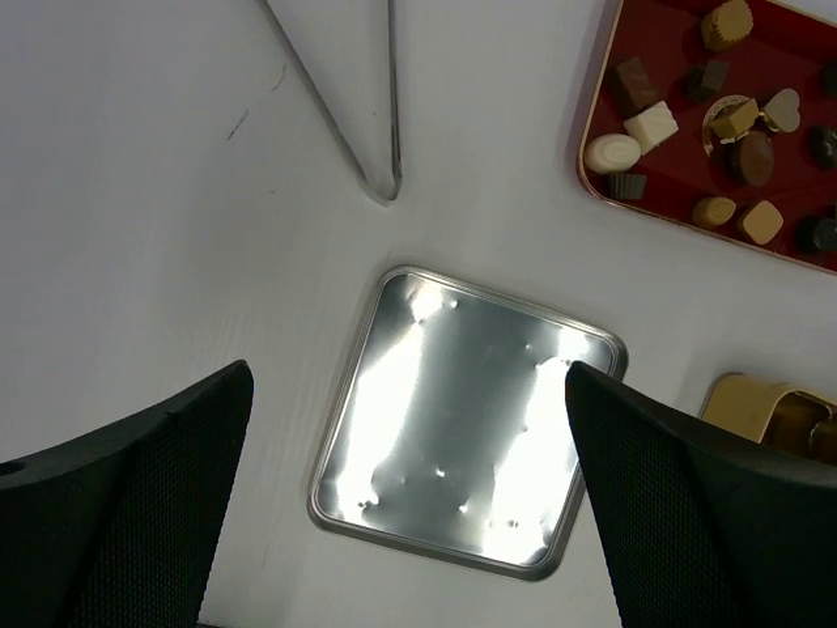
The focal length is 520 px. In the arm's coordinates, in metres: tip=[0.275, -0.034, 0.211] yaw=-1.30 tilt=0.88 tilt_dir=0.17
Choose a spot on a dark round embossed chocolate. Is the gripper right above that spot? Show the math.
Dark round embossed chocolate: pixel (815, 232)
Where the gripper would land: (372, 342)
Offset right in the image ≈ 0.318 m
Offset up in the image ≈ 0.079 m
Image right, in the arm's axes = (cos(yaw), sin(yaw)) = (cos(-1.30), sin(-1.30)) = (0.267, -0.964)
Image up, in the arm's axes = (-sin(yaw), cos(yaw)) = (0.964, 0.267)
Move = offset right × image right + offset up × image up = 0.318 × (0.267, -0.964) + 0.079 × (0.964, 0.267) = (0.161, -0.285) m
New position = tip + move = (0.275, -0.034) + (0.161, -0.285) = (0.436, -0.319) m
Distance to move = √(0.161² + (-0.285)²) = 0.327 m
Lined up (within 0.02 m)? 0.327 ≥ 0.02, so no
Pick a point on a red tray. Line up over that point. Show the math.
Red tray: pixel (789, 46)
Where the gripper would land: (372, 342)
Offset right in the image ≈ 0.300 m
Offset up in the image ≈ 0.214 m
Image right, in the arm's axes = (cos(yaw), sin(yaw)) = (cos(-1.30), sin(-1.30)) = (0.267, -0.964)
Image up, in the arm's axes = (-sin(yaw), cos(yaw)) = (0.964, 0.267)
Move = offset right × image right + offset up × image up = 0.300 × (0.267, -0.964) + 0.214 × (0.964, 0.267) = (0.286, -0.232) m
New position = tip + move = (0.275, -0.034) + (0.286, -0.232) = (0.561, -0.266) m
Distance to move = √(0.286² + (-0.232)²) = 0.368 m
Lined up before the move (within 0.02 m)? 0.368 ≥ 0.02, so no
